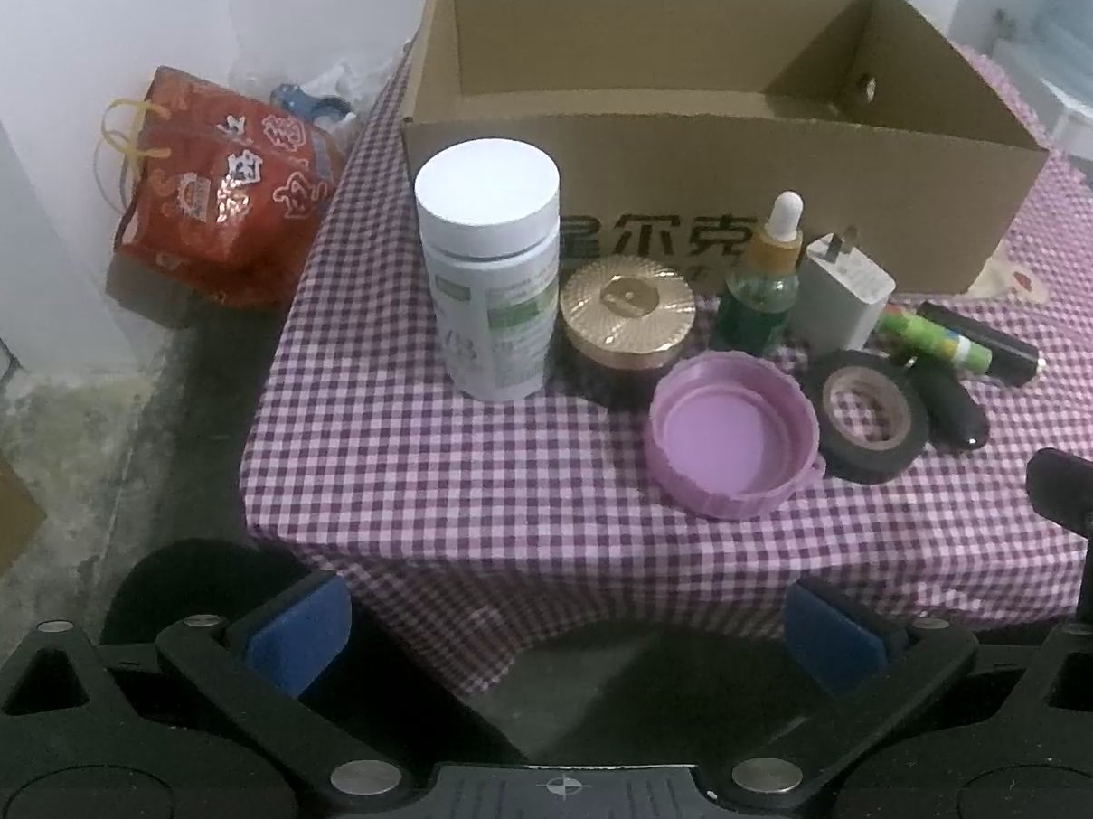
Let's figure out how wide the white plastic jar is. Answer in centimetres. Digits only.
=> 4.6
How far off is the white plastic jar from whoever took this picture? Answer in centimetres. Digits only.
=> 21.3
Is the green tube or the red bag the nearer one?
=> green tube
